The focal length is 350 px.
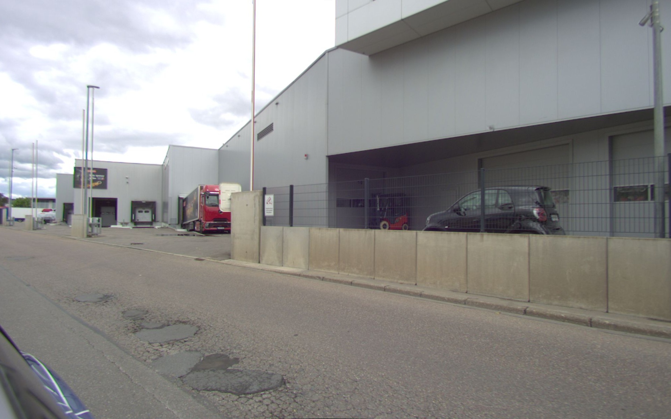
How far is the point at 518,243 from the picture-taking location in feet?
18.6

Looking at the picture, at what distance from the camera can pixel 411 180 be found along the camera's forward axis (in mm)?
20425

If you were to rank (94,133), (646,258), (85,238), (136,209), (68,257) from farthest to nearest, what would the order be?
(136,209)
(94,133)
(85,238)
(68,257)
(646,258)

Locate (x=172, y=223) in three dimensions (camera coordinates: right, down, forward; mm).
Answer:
(-18402, 1797, 40756)

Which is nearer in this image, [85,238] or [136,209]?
[85,238]

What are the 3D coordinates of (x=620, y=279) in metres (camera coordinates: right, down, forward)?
(4.01, 0.96, 4.81)

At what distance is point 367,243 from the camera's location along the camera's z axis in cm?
763

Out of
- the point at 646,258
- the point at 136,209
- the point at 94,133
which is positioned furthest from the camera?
the point at 136,209

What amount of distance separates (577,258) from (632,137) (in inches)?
367

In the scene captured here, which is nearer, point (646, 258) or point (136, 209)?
point (646, 258)

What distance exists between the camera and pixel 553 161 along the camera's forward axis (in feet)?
44.6

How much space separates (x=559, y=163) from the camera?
13385mm

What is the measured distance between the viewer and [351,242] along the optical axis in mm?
7917

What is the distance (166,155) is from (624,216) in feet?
153

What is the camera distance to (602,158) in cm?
1190

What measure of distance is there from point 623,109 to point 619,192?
3.38 m

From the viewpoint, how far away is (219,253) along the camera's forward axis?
38.6 ft

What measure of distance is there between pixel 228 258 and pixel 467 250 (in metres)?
7.21

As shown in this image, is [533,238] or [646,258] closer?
[646,258]

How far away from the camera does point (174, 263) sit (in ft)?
33.3

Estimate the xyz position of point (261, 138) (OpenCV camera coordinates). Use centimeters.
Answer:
(-543, -534, 2743)

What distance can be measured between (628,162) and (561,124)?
2.57 m

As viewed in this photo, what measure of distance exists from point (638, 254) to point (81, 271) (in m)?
11.1
